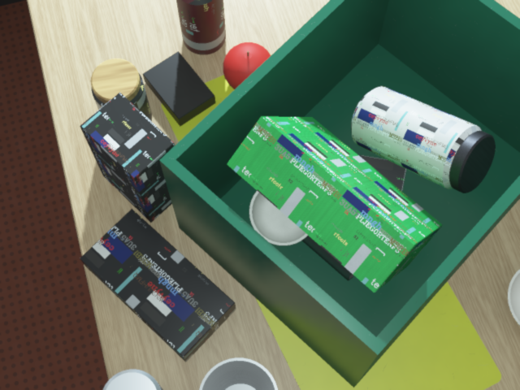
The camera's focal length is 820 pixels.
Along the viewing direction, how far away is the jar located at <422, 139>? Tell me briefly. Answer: I'd say 896 millimeters.
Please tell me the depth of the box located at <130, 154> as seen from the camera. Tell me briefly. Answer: Around 941 millimeters.
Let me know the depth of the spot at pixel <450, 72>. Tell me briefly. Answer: The depth is 1085 millimeters.
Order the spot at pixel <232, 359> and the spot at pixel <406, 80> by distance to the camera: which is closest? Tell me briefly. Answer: Going with the spot at pixel <232, 359>.
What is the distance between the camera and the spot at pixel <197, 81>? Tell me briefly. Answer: Around 1121 millimeters.
